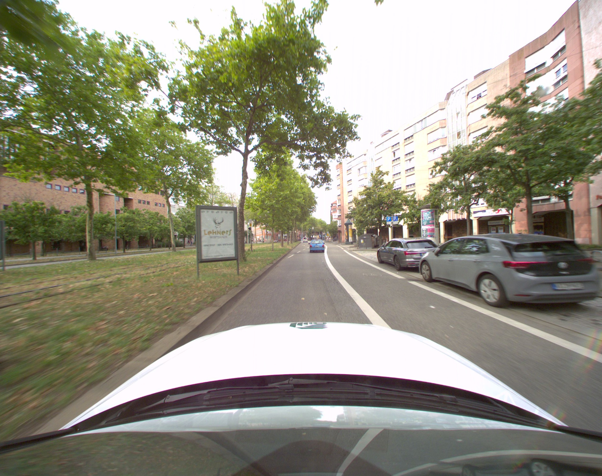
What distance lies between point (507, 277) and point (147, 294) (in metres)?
7.96

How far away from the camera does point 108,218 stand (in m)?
28.5

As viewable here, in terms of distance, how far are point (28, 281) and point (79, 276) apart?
160 centimetres

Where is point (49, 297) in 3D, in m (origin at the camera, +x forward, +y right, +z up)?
(6.01, -6.81, -1.59)

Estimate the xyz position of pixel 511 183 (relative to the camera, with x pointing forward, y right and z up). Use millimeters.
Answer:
(13738, 12562, 3208)

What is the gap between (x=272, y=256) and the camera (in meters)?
16.4

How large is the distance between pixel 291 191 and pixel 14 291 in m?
18.7

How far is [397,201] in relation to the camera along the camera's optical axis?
25054 millimetres

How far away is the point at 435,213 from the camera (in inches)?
815

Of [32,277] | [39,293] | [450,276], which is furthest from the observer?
[32,277]

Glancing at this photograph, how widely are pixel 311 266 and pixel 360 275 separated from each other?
144 inches

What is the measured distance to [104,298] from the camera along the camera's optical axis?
17.3 ft

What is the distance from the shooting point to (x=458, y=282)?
6.07m

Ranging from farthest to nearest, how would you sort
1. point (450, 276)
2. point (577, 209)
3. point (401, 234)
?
1. point (401, 234)
2. point (577, 209)
3. point (450, 276)

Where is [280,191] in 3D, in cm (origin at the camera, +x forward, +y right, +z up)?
(2282, -246, 448)

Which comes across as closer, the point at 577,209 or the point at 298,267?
the point at 298,267

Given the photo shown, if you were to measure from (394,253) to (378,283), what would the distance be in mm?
4024

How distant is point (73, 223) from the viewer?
27.8 metres

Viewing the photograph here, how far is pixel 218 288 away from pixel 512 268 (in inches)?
265

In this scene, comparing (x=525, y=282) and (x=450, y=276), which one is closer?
(x=525, y=282)

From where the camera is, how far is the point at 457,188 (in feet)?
60.5

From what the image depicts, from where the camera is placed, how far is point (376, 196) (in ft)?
88.5

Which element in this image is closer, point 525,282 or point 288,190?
point 525,282
